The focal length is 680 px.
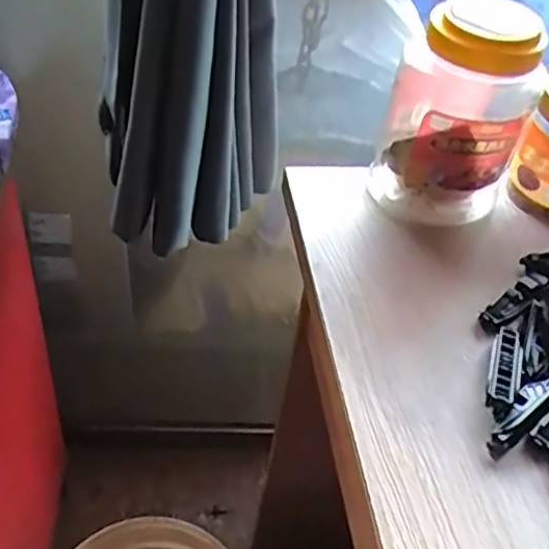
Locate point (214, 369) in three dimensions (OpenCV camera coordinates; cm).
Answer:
(-12.8, 20.3, 144.9)

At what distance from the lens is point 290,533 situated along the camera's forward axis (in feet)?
2.92

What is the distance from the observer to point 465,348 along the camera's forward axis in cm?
49.2

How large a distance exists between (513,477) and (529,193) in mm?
281

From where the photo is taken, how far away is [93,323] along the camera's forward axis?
1.29m

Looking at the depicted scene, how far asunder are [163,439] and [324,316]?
0.77 m

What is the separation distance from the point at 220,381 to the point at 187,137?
924 mm

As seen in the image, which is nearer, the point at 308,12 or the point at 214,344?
the point at 308,12

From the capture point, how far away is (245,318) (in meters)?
1.42

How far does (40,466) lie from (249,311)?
0.60 meters

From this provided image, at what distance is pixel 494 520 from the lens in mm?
396

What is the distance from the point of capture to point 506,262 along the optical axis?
552 mm

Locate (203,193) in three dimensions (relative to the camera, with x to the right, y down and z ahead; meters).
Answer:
(-0.070, -0.080, 0.668)

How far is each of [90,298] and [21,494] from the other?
0.44m

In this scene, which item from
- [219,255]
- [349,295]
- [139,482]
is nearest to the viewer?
[349,295]

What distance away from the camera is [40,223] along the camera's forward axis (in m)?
1.08

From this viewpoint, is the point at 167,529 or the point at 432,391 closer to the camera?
the point at 432,391

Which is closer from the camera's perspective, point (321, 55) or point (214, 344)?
point (321, 55)

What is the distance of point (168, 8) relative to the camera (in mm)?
533

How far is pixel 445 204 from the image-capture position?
1.903 ft

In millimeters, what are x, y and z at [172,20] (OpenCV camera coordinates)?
(-82, -204, 539)

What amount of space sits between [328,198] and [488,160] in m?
0.14

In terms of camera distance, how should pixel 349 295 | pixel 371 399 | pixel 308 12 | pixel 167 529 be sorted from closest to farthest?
pixel 371 399 < pixel 349 295 < pixel 167 529 < pixel 308 12
